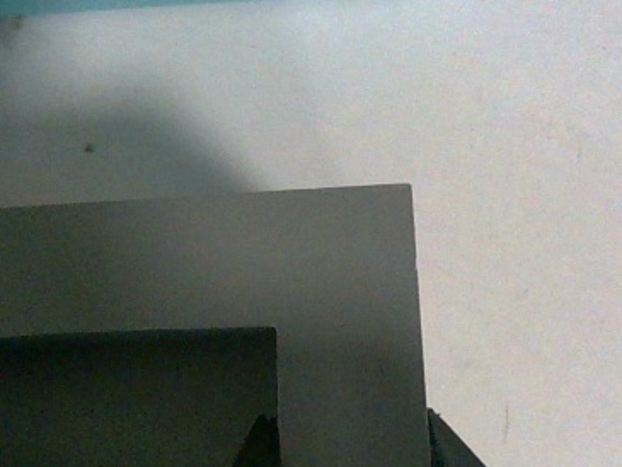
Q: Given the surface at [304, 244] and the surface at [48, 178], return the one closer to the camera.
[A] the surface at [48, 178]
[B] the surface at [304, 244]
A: [B]
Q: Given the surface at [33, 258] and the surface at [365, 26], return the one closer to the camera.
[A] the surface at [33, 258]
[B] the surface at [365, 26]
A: [A]
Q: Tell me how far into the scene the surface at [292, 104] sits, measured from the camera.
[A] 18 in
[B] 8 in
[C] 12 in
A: [B]
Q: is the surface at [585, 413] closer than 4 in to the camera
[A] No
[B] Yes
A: [A]
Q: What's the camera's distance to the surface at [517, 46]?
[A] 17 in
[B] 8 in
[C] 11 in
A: [B]
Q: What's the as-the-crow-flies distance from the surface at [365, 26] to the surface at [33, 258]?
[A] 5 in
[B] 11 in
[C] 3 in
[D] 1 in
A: [A]
